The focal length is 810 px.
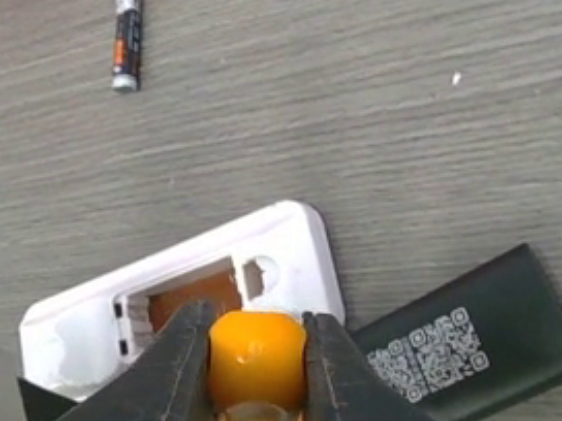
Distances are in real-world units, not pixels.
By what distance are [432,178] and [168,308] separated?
10.2cm

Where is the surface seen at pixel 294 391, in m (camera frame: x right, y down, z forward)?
(0.002, 0.027, 0.122)

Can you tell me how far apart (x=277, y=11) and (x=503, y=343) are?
5.81 inches

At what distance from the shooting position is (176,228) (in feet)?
0.988

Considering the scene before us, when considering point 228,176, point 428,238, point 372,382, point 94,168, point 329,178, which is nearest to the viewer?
point 372,382

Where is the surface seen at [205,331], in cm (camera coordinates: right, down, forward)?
(-1.2, 2.0, 13.0)

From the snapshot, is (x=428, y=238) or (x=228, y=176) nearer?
(x=428, y=238)

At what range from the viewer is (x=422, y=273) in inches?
9.84

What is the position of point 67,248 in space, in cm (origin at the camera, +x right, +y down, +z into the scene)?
(-8.7, 1.6, 32.8)

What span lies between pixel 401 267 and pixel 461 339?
0.120 ft

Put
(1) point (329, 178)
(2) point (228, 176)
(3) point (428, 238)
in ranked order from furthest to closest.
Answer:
(2) point (228, 176)
(1) point (329, 178)
(3) point (428, 238)

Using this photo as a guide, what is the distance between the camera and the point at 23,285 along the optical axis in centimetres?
33.6

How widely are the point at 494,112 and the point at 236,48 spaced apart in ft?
0.338

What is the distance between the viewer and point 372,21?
0.905ft

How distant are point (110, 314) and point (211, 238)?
0.155ft

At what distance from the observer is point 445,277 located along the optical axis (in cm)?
24.6

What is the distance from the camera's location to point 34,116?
35.3cm

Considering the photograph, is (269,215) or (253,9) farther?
(253,9)

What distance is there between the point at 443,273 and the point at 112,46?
0.173 metres

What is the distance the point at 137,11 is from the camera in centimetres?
32.6

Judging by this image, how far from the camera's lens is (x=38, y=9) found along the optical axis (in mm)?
364

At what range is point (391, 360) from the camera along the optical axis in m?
0.233

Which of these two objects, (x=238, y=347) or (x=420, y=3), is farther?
(x=420, y=3)
